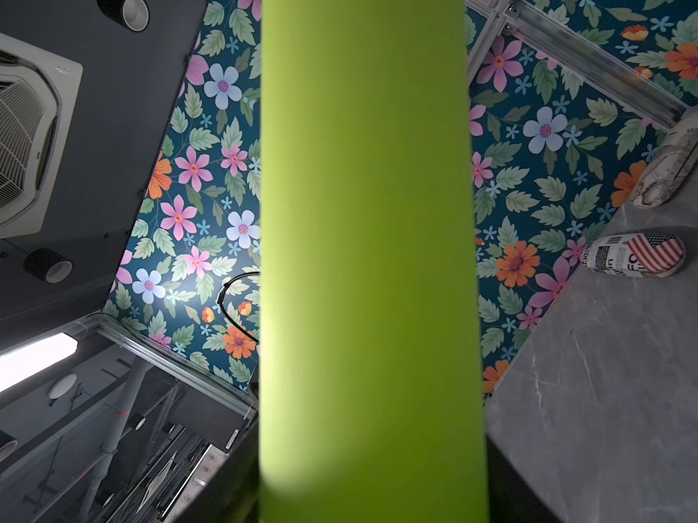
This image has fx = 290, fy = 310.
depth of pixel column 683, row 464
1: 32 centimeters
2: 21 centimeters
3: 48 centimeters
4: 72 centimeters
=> 1: 32 centimeters
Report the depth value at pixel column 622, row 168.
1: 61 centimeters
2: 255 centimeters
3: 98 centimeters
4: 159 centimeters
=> 1: 61 centimeters
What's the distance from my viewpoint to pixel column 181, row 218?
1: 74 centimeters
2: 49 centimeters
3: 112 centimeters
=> 1: 74 centimeters
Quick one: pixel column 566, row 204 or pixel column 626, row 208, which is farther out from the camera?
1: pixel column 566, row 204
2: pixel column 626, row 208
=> 1: pixel column 566, row 204
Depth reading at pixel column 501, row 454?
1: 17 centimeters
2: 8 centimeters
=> 2: 8 centimeters
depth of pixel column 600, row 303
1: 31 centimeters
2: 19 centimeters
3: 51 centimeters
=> 3: 51 centimeters
